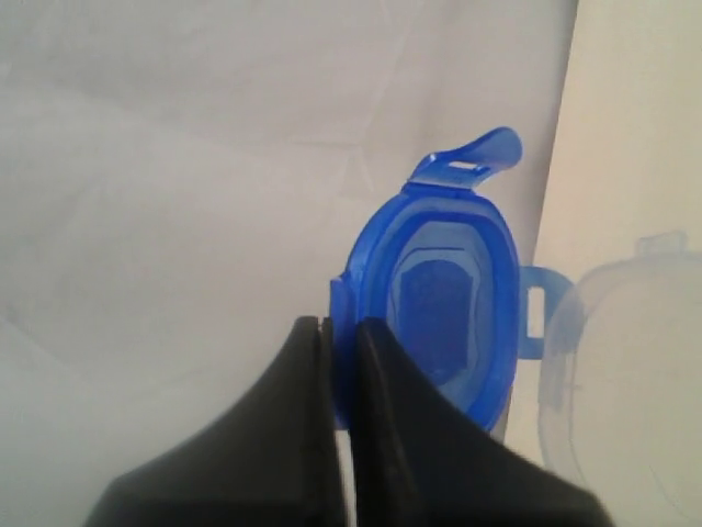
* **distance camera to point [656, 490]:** 32.0 centimeters
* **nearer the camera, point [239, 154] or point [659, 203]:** point [659, 203]
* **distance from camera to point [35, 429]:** 36.7 centimeters
